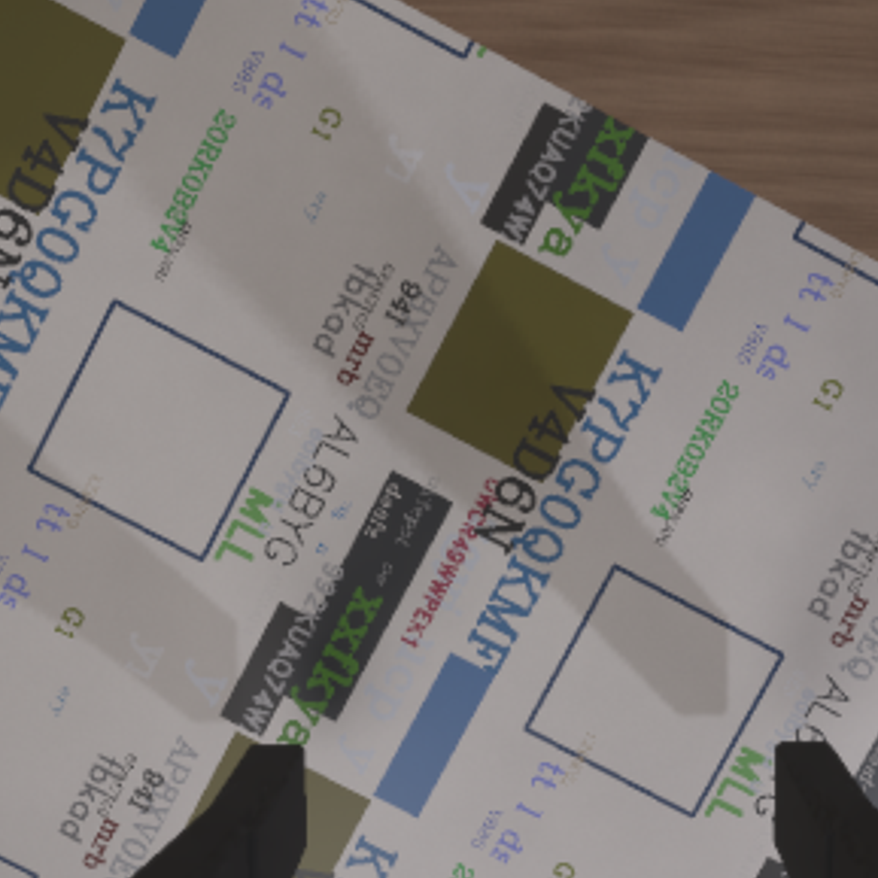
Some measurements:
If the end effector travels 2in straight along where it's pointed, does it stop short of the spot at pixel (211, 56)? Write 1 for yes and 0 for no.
0
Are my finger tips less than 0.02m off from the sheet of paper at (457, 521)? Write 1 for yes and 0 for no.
0
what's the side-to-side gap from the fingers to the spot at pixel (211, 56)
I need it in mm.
55mm left.
